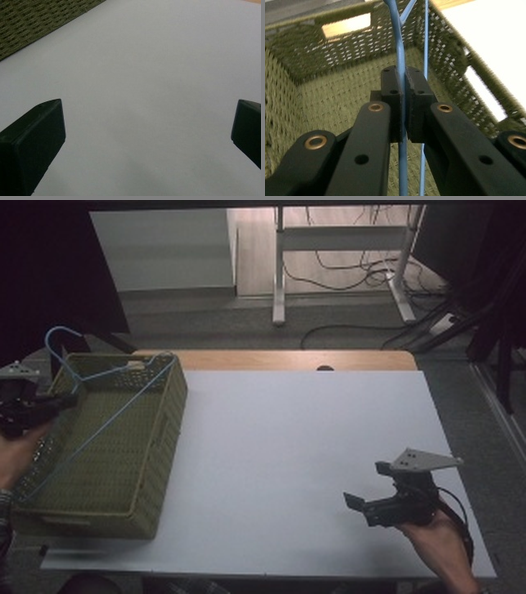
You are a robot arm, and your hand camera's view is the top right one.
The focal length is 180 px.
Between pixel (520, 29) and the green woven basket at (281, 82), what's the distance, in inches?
20 in.
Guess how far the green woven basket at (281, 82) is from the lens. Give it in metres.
0.26 m.
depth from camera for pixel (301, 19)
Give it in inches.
10 in.
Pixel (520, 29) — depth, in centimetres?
41 cm.
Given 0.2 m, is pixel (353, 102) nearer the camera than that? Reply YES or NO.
NO.
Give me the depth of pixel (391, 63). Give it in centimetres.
35 cm.
